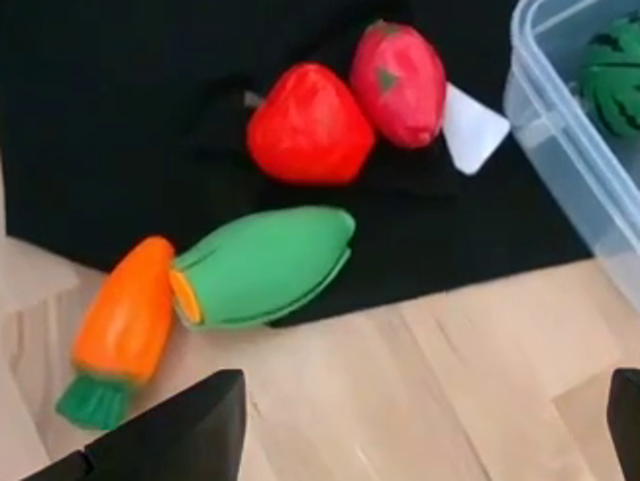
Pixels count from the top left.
<question>Which way should I slide the picture under the crop box to centre the orange carrot, right or left?</question>
<answer>right</answer>
<question>If the gripper moved right, as seen from its wrist camera, would that carry it toward the orange carrot?</question>
<answer>no</answer>
